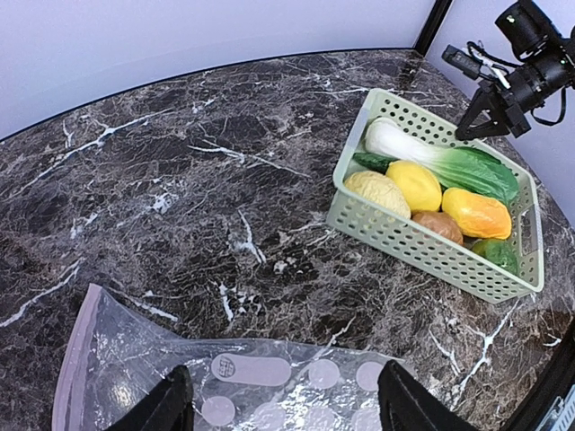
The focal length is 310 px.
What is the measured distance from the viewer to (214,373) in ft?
0.752

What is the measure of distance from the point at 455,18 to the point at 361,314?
789 mm

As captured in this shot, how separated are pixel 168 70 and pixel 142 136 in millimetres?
170

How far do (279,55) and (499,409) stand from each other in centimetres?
71.1

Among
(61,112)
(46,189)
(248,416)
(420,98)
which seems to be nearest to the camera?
(248,416)

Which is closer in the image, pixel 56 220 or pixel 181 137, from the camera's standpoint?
pixel 56 220

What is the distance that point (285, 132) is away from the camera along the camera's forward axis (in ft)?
1.437

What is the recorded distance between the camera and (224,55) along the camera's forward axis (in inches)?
20.35

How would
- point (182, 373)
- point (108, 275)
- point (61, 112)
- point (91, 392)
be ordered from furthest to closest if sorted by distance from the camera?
point (61, 112), point (108, 275), point (91, 392), point (182, 373)

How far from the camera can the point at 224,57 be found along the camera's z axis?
1.712 ft

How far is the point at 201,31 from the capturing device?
455 millimetres

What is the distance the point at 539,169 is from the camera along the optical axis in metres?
0.540

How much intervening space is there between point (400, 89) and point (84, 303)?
2.070ft

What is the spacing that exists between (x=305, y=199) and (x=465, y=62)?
28.1 cm

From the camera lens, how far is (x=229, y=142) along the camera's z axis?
414 millimetres

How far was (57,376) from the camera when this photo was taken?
230 mm

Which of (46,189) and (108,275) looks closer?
(108,275)

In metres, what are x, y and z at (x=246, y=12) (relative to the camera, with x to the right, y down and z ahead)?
(-0.059, -0.360, 0.459)

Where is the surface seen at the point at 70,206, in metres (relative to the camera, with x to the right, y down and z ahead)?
(-0.265, -0.014, 0.329)

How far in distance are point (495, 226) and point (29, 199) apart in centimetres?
61.8

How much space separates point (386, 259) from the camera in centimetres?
35.6

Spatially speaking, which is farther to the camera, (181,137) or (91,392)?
(181,137)

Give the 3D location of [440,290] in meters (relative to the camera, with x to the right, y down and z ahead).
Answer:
(0.202, 0.092, 0.344)
